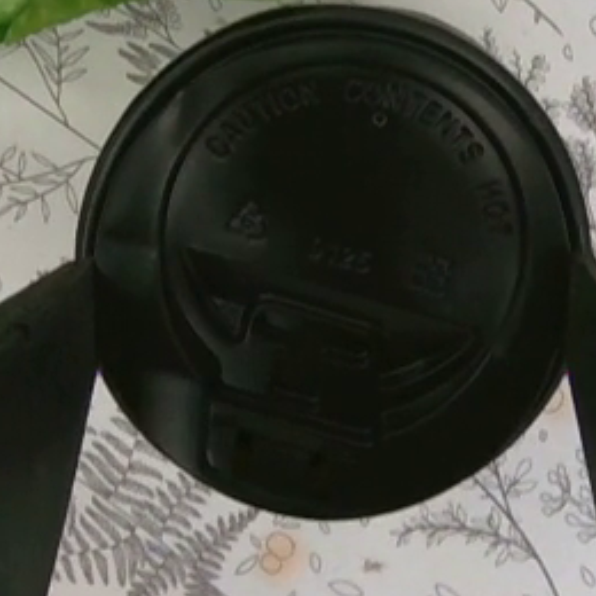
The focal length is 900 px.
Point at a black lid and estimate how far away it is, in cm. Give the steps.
Position in the image: (333, 214)
Opposite edges: (284, 511), (369, 9)
Apparent size = √((369 − 284)² + (511 − 9)²) = 509 px
Physical size ≈ 8.7 cm
Depth = focal length × physical size ÷ apparent size = 900 × 8.7 ÷ 509 = 15.4 cm
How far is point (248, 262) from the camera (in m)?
0.15
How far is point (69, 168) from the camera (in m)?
0.26
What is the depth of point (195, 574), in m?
0.28
